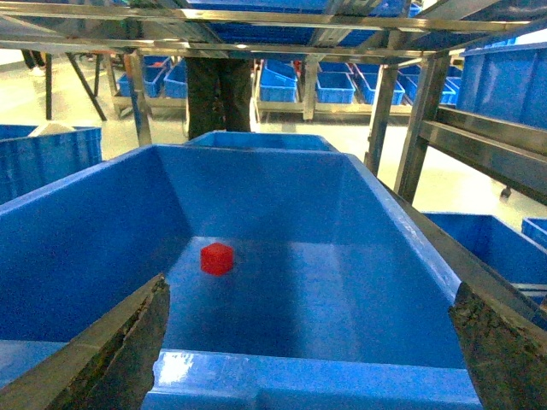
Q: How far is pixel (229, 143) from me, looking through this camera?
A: It's about 99.0 centimetres away.
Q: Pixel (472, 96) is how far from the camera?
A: That's 91.3 centimetres.
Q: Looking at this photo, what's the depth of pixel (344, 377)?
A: Roughly 14.1 centimetres from the viewpoint.
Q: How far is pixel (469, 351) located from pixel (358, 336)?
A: I get 32.5 centimetres.
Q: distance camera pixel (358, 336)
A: Somewhere near 39.4 centimetres.
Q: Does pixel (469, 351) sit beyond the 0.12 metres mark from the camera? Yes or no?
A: No
